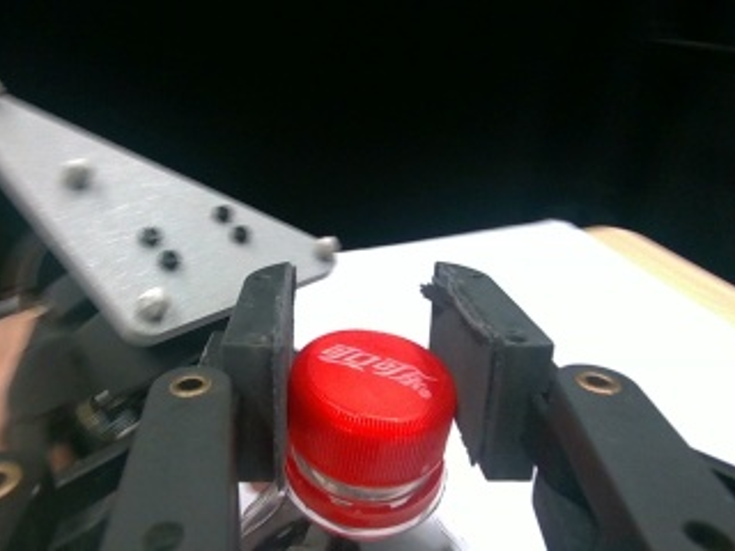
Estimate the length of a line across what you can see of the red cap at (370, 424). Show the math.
Real size ≈ 2.9 cm
Edges: (370, 331), (370, 487)
Size in the image = 487 − 331 = 156 px
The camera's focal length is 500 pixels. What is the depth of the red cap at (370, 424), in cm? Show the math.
Depth = focal length × real size ÷ size in the image = 500 × 2.9 ÷ 156 = 9.3 cm
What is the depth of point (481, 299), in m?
0.088
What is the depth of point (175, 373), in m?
0.070
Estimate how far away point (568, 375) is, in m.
0.071
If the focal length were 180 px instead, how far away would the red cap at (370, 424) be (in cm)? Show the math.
Depth = focal length × real size ÷ size in the image = 180 × 2.9 ÷ 156 = 3.3 cm
